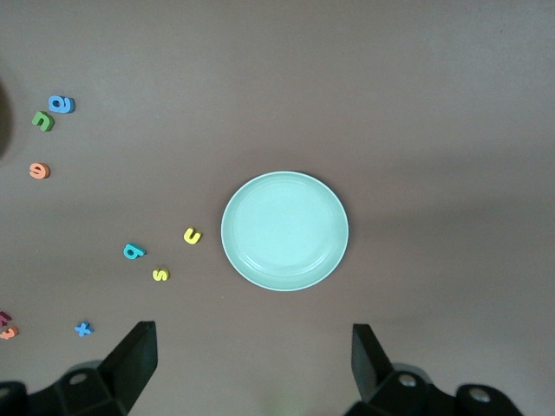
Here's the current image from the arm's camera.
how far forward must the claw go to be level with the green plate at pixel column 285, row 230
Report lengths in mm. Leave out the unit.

380

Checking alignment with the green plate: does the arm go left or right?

right

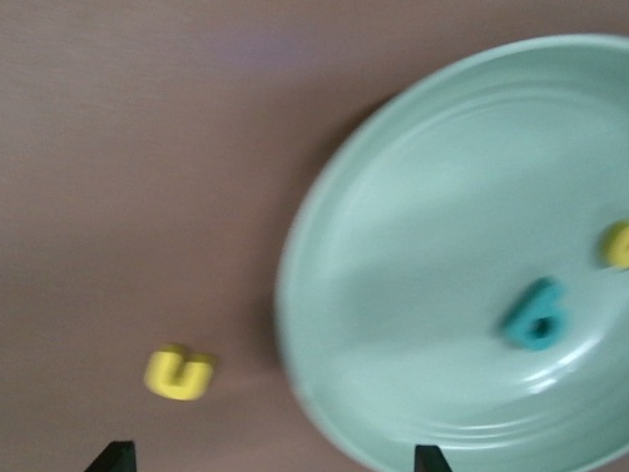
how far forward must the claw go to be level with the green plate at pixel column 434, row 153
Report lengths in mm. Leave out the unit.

40

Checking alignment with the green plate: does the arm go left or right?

right

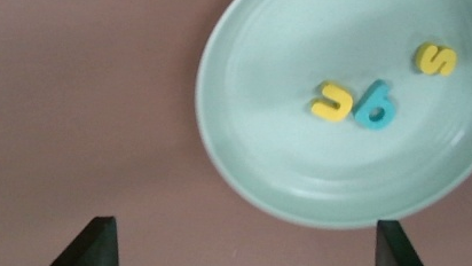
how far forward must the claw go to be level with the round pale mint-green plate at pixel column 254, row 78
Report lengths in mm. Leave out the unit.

130

